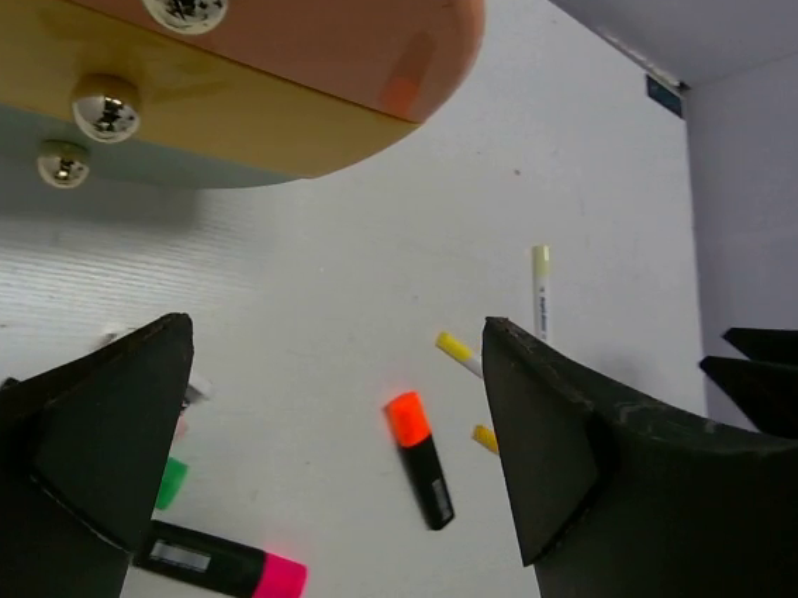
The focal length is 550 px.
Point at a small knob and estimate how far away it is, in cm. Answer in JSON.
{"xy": [103, 102], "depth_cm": 17.8}
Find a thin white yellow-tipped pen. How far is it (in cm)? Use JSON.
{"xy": [541, 252], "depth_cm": 54.4}
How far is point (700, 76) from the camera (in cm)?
80.0
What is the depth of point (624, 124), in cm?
68.4
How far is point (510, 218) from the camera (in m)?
0.52
